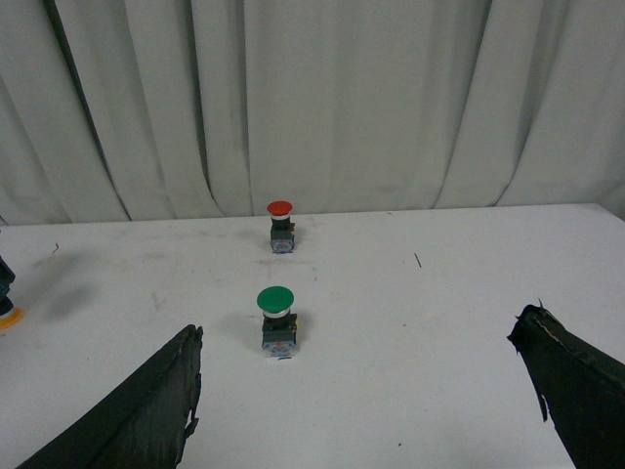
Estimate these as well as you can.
The depth of the red button seen at (280, 207) relative to the green button seen at (274, 300), from the camera's perspective: farther.
Considering only the image's vertical axis, the way the red button seen at (280, 207) lies from the green button seen at (274, 300) is up.
